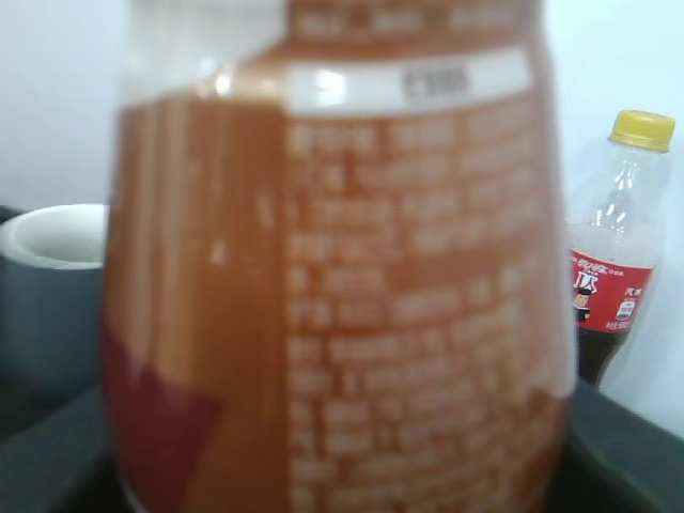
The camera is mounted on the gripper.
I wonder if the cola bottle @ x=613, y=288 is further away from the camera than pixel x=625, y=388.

Nope.

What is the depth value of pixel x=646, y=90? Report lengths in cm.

33 centimetres.

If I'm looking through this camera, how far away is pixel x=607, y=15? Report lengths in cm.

33 centimetres.

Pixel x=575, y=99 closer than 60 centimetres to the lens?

Yep.

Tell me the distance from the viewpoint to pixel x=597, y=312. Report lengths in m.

0.31 metres.

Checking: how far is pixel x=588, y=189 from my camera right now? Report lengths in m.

0.34 metres.

